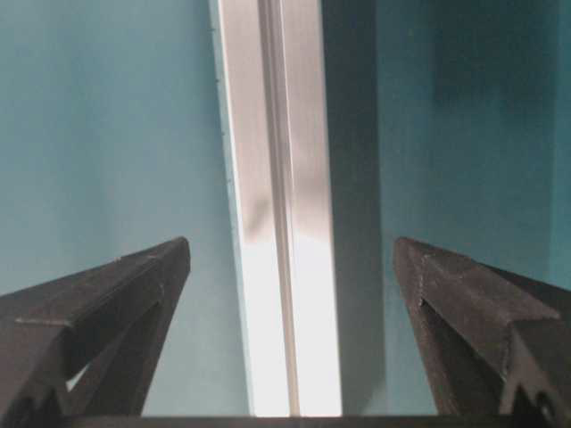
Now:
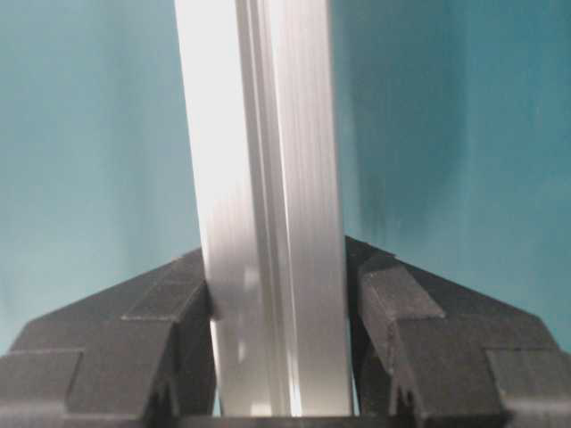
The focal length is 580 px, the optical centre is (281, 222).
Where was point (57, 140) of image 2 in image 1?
out of view
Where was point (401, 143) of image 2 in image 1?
[423, 206]
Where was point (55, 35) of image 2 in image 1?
out of view
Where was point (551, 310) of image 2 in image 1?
out of view
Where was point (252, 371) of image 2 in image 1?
out of view
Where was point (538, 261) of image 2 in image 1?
out of view
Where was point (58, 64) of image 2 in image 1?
out of view
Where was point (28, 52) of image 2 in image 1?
out of view
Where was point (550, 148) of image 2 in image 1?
out of view
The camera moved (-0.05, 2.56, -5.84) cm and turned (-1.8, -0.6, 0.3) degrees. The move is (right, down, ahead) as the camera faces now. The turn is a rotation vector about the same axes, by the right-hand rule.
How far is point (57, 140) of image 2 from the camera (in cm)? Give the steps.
Same point in image 1: out of view, so can't triangulate
Depth ≈ 29.4 cm
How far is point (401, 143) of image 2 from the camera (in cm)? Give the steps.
Same point in image 1: (423, 206)
Lens distortion: small
With the camera's turn undone = (423, 206) rotated by (1.8, 0.6, -0.3) degrees = (430, 187)
Parallax in y = 187 - 143 = 44 px
Pixels from centre = 187 - 222 = -35 px
Depth = (focal length × move down - pixels from centre × move ahead) / parallax = (580 × 2.56 - (-35) × (-5.84)) / 44 = (1484.8 - 204.4) / 44 = 1280.4 / 44 = 29.1 cm
